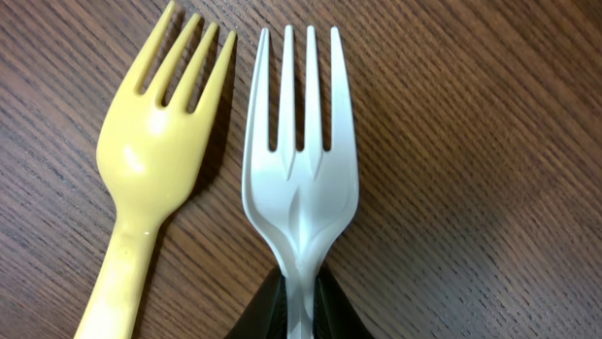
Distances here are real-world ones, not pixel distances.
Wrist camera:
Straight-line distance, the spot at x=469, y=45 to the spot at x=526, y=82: 2.0 cm.
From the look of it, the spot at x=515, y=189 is 9.4 cm from the camera.
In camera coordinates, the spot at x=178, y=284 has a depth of 10.0 cm.
